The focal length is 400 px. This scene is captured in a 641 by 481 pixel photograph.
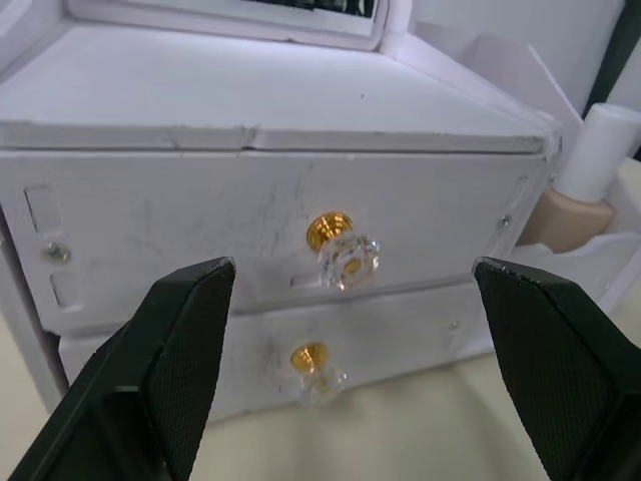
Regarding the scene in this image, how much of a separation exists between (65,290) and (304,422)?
11.1 cm

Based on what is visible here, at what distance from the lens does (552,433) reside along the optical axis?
0.07m

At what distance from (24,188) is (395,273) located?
0.347ft

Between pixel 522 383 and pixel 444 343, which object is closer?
pixel 522 383

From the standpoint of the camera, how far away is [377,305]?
0.14 metres

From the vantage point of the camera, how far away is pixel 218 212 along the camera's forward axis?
0.10 metres

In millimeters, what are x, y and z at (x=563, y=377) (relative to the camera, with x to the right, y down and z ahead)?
(42, 24, 67)

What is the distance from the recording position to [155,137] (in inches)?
3.52

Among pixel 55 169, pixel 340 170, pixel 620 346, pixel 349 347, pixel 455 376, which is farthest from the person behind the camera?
pixel 455 376

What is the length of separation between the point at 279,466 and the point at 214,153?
123mm

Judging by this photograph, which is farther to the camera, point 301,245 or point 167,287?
point 301,245

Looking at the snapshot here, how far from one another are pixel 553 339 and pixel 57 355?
0.12 meters

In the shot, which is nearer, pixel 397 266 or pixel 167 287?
pixel 167 287

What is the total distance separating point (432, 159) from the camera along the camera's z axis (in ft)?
0.38

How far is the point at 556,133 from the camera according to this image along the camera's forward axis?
13.4 cm

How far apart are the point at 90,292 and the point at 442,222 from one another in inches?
4.17

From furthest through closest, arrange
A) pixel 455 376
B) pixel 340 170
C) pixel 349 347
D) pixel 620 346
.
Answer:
1. pixel 455 376
2. pixel 349 347
3. pixel 340 170
4. pixel 620 346

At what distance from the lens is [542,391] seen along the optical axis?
0.236 ft

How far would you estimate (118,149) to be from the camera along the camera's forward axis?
87 millimetres

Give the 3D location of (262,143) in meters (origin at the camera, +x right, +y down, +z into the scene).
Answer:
(-0.014, -0.024, 0.098)

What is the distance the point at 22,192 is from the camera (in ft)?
0.27

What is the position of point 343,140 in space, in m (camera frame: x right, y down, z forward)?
(0.006, -0.026, 0.106)
